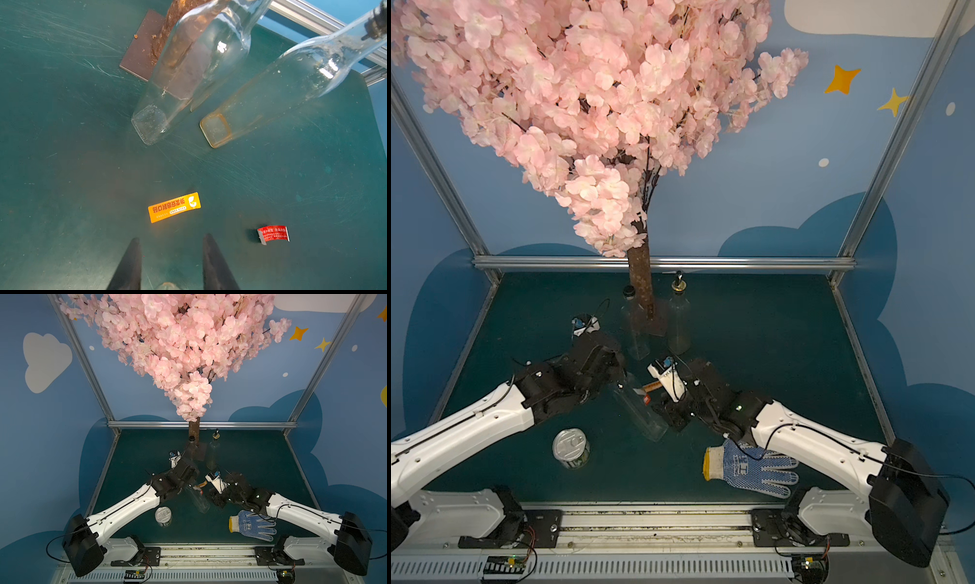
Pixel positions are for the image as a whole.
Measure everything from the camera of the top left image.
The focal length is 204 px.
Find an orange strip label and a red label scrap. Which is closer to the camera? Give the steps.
Orange strip label: pixel (174, 206), depth: about 29.4 cm
Red label scrap: pixel (273, 234), depth: about 33.0 cm
Comparison: 29.4 < 33.0
Closer: orange strip label
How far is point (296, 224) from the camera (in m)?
0.36
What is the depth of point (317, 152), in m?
0.43
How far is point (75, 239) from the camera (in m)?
0.24
